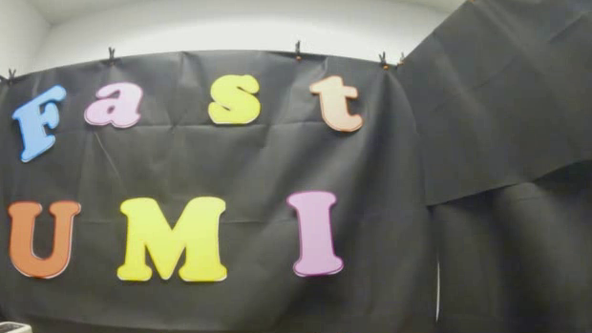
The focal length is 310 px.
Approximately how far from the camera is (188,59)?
3.922 feet

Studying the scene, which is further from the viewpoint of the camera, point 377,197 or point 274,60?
point 274,60

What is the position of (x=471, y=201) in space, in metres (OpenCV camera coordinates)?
(0.581, 0.099, 0.892)

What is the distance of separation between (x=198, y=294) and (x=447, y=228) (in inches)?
34.70

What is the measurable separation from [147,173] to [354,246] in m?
0.77

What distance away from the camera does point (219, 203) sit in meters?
0.97

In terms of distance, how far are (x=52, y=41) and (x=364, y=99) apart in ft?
6.31

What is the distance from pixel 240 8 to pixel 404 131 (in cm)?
123.7

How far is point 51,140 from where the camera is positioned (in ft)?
2.88

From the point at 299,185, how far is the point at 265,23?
111.7cm

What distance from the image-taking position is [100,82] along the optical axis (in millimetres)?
1049

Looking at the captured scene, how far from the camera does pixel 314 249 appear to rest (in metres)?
0.96

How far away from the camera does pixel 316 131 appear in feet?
3.73

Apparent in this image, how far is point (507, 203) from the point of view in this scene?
0.74 m

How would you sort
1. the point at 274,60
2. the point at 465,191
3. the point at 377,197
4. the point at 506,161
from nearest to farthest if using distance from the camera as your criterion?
the point at 506,161 → the point at 465,191 → the point at 377,197 → the point at 274,60

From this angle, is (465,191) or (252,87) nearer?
(465,191)

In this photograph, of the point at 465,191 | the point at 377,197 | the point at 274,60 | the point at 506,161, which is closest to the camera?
the point at 506,161

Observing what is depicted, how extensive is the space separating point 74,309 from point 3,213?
49.6 cm

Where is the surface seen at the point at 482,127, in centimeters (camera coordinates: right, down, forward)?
(60.9, -17.4, 87.0)

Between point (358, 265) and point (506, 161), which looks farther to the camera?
point (358, 265)

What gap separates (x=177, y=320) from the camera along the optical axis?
30.21 inches

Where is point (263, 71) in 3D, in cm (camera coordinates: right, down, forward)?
(-12.2, -46.0, 123.5)

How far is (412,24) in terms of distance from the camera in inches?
70.06
